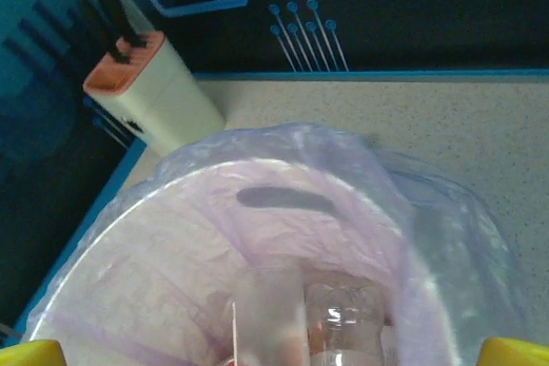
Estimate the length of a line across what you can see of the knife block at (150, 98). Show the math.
Actual span: about 14.7 cm
Endpoints: (119, 121), (189, 71)
Apparent span = sqrt((189 - 119)^2 + (121 - 71)^2) = 86 px
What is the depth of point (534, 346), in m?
0.08
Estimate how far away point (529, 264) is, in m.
0.43
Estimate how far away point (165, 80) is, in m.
0.65
